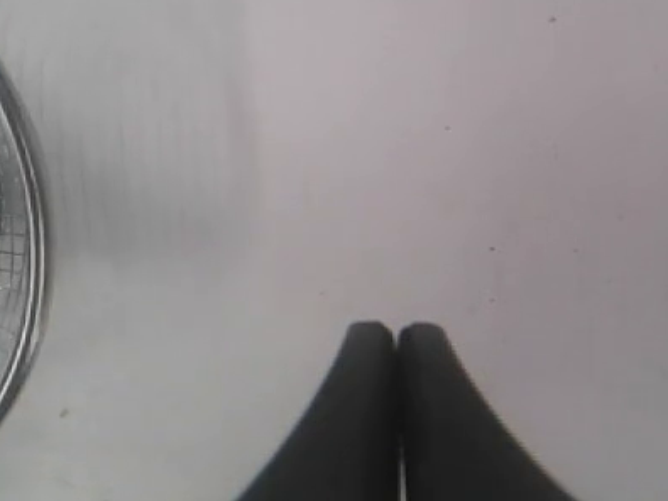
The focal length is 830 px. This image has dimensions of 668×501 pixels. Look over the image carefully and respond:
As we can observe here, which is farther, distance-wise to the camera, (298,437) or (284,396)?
(284,396)

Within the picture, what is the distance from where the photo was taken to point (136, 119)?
0.285 meters

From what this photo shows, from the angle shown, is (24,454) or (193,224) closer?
(193,224)

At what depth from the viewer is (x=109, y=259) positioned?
299mm

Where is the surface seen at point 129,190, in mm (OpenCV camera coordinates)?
(-70, -21, 292)

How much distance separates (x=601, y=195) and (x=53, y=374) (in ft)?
0.665

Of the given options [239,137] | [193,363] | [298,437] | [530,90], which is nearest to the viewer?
[298,437]

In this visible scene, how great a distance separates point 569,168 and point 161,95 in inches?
5.39

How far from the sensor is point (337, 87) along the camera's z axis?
269 millimetres

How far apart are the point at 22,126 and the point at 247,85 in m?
0.075

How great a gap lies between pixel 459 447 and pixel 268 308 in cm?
21.0

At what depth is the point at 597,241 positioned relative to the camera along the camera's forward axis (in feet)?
0.873

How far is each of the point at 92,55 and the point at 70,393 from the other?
0.400ft

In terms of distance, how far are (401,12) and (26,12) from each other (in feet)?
0.414

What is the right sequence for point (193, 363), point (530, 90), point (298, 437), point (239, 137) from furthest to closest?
point (193, 363) > point (239, 137) > point (530, 90) > point (298, 437)

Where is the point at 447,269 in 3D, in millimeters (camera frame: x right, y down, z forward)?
(38, 6, 278)

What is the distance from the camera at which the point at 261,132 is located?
27.8cm

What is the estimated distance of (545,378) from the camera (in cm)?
28.0

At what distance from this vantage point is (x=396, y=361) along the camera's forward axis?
0.105 meters

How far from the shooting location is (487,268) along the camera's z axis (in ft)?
0.902

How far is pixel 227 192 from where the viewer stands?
285mm

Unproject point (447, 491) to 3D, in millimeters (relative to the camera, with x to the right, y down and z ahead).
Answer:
(10, 22, 78)

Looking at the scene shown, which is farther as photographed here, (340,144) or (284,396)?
(284,396)
